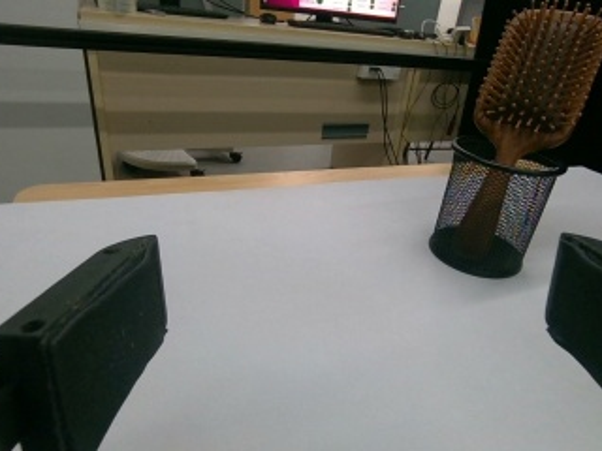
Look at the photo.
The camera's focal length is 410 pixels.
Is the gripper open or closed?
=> Open
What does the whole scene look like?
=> A white tabletop with a light wooden edge fills most of the view, with dark gripper fingers at the left and right edges. On the right side of the table stands a black mesh holder with a brown hairbrush in it. Behind the table is a beige desk with a screen, a keyboard and some hanging cables.
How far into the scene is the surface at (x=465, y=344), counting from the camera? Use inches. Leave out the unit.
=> 10.5
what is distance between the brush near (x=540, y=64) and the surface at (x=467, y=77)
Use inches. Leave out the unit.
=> 61.4
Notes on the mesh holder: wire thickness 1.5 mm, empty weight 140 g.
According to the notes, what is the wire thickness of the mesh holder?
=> The wire thickness of the mesh holder is 1.5 mm.
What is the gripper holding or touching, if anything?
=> Nothing
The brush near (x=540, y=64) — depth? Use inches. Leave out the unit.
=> 13.0
